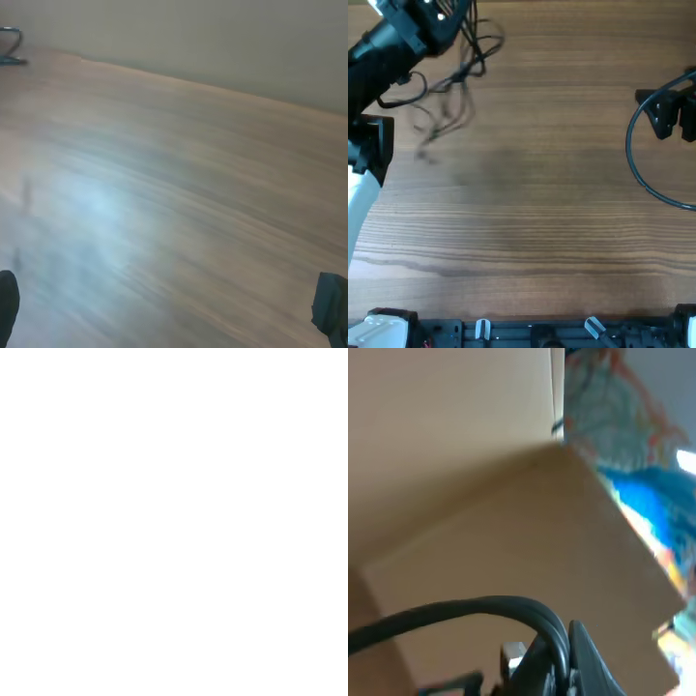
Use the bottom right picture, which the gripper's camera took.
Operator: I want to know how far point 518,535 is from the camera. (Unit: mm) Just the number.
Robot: 996
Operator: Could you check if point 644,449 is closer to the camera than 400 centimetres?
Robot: Yes
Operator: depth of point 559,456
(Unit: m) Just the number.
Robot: 1.026
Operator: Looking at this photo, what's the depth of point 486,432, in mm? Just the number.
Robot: 761
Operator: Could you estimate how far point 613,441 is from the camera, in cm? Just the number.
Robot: 257.9
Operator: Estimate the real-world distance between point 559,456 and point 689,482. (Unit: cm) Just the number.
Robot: 185.0
